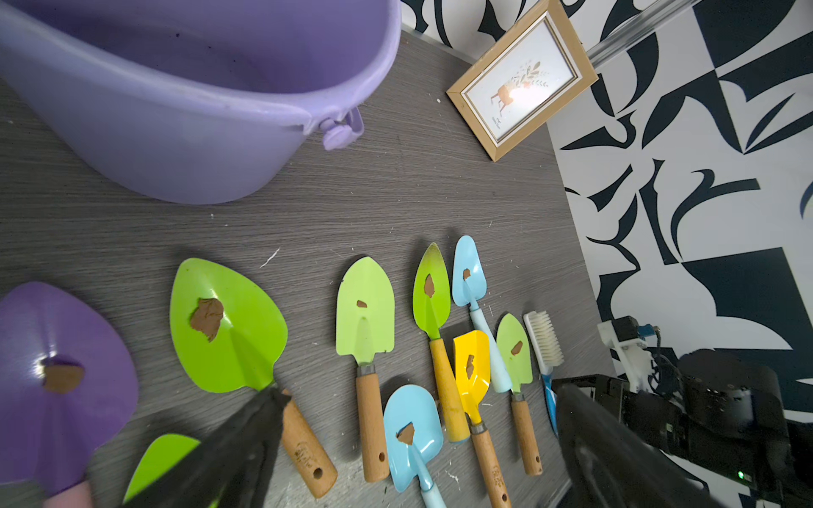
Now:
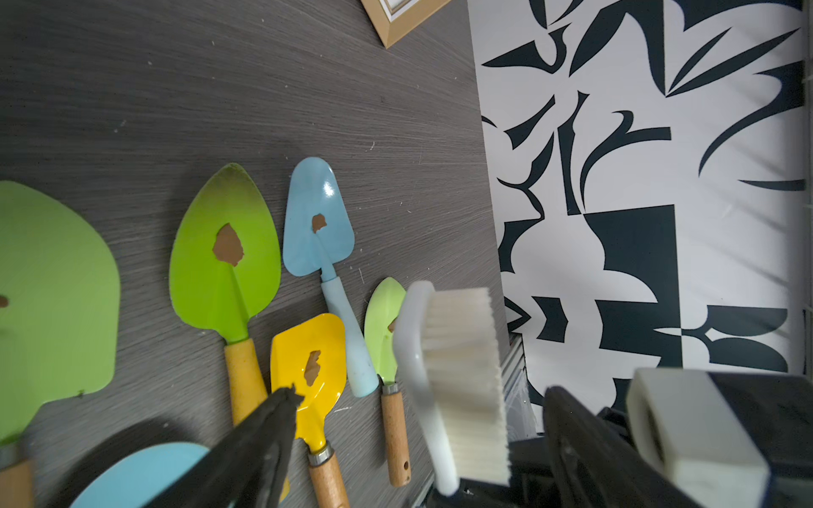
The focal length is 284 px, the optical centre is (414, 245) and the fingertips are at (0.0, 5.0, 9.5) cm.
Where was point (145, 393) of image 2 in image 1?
[401, 359]
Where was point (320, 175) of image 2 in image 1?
[468, 246]
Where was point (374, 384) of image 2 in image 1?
[508, 385]
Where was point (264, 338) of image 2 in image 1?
[445, 342]
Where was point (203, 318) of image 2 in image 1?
[422, 324]
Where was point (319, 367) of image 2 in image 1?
[473, 367]
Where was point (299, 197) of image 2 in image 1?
[458, 259]
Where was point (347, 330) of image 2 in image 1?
[490, 343]
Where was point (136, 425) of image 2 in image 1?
[399, 375]
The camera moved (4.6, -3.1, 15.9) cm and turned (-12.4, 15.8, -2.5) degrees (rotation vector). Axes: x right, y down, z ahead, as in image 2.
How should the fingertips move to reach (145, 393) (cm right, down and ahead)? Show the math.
Match in image 1: (401, 359)
Lens distortion: small
With the camera's turn undone = (401, 359) rotated by (12.4, -15.8, 2.5) degrees = (319, 294)
Disparity in x = 319 - 145 = 174 px
Pixels from centre = 319 - 414 = -95 px
Depth = (focal length * move right - pixels from centre * move ahead) / disparity = (284 * 4.6 - (-95) * 15.9) / 174 = (1306.4 - (-1510.5)) / 174 = 2816.9 / 174 = 16.2 cm
Right of the camera ≈ -15.4 cm
Down from the camera ≈ 8.0 cm
From the fingertips = (right, down, depth) - fingertips = (-15.4, 8.0, 16.2) - (0.0, 5.0, 9.5) = (-15.4, 3.0, 6.7) cm
Is that point where the fingertips would close? no
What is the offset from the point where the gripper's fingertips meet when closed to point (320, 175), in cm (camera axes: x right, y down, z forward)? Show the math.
Match in image 1: (468, 246)
Lens distortion: small
With the camera's turn undone = (468, 246) rotated by (12.4, -15.8, 2.5) degrees = (390, 184)
Disparity in x = 390 - 320 = 70 px
Pixels from centre = 390 - 414 = -24 px
Depth = (focal length * move right - pixels from centre * move ahead) / disparity = (284 * 4.6 - (-24) * 15.9) / 70 = (1306.4 - (-381.6)) / 70 = 1688 / 70 = 24.1 cm
Right of the camera ≈ -7.9 cm
Down from the camera ≈ -5.5 cm
From the fingertips = (right, down, depth) - fingertips = (-7.9, -5.5, 24.1) - (0.0, 5.0, 9.5) = (-7.9, -10.5, 14.6) cm
Is that point where the fingertips would close? no
